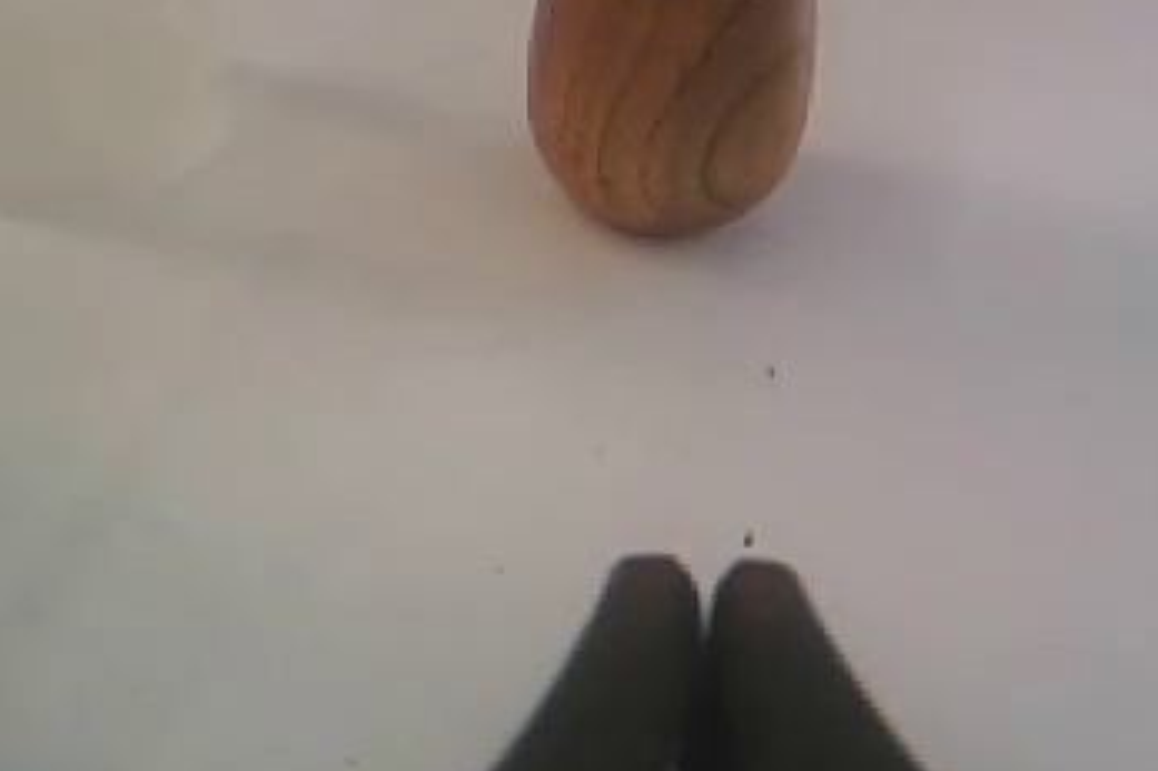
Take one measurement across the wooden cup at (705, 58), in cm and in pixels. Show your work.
True size ≈ 7.1 cm
Endpoints: (531, 47), (811, 65)
Apparent size = sqrt((811 - 531)^2 + (65 - 47)^2) = 281 px
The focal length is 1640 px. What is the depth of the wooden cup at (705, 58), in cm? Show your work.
Depth = focal length * true size / apparent size = 1640 * 7.1 / 281 = 41.4 cm
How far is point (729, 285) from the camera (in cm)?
43.2
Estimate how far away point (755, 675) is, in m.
0.098
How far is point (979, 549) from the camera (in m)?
0.360
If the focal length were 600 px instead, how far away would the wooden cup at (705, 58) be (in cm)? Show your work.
Depth = focal length * true size / apparent size = 600 * 7.1 / 281 = 15.2 cm
